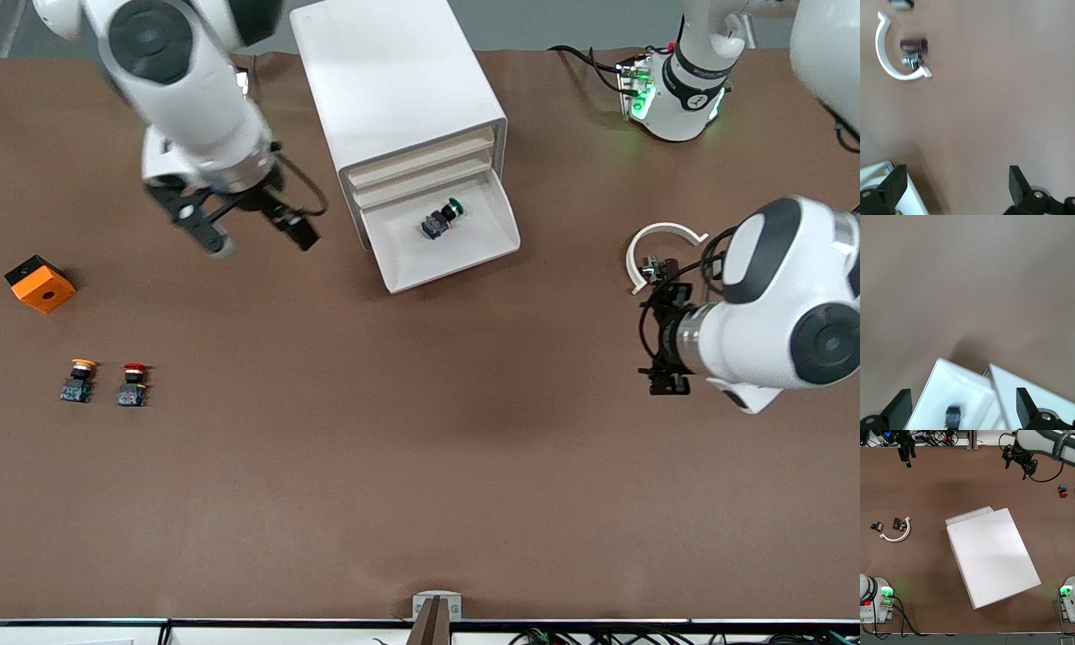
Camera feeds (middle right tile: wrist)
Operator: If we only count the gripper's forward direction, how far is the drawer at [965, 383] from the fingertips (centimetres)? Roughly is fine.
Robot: 27 cm
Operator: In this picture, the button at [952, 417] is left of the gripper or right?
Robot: left
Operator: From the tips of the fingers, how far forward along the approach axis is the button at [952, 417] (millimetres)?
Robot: 245 mm
